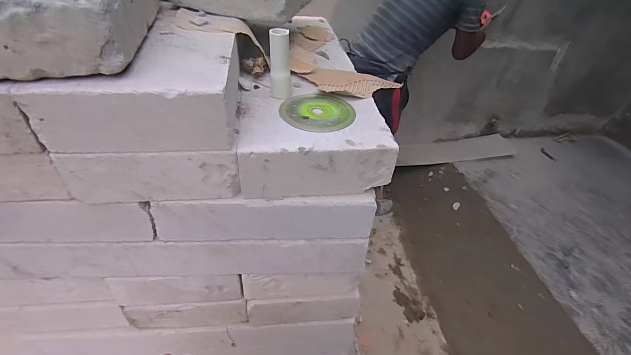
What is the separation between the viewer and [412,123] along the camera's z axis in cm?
238.0

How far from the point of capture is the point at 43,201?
40.1 cm

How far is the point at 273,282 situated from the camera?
54.5 cm

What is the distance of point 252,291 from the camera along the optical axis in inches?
21.89

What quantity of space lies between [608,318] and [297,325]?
1.64 meters

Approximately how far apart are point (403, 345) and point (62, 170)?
1.51 metres

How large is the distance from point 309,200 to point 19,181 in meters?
0.34

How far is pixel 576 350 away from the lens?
54.67 inches

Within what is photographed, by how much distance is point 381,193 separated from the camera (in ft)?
7.37

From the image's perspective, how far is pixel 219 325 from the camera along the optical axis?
0.60 metres

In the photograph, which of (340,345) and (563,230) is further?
(563,230)

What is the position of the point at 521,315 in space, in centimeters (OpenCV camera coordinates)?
(95.0, 63.3, 152.6)

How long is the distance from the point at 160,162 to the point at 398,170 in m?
2.07

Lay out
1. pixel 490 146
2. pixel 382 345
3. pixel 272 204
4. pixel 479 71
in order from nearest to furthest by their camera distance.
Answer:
pixel 272 204
pixel 382 345
pixel 479 71
pixel 490 146

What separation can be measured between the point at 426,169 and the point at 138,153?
7.020ft

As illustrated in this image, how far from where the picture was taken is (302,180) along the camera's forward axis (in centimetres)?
42.3

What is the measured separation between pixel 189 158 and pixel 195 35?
190 mm

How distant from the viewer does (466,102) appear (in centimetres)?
218.3

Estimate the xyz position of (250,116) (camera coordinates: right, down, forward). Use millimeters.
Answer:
(-87, -82, 445)

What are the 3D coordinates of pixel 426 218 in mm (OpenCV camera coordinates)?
(677, 250, 2020)

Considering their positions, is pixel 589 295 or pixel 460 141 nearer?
pixel 589 295

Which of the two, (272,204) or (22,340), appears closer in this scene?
(272,204)

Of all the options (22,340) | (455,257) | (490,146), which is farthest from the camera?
(490,146)
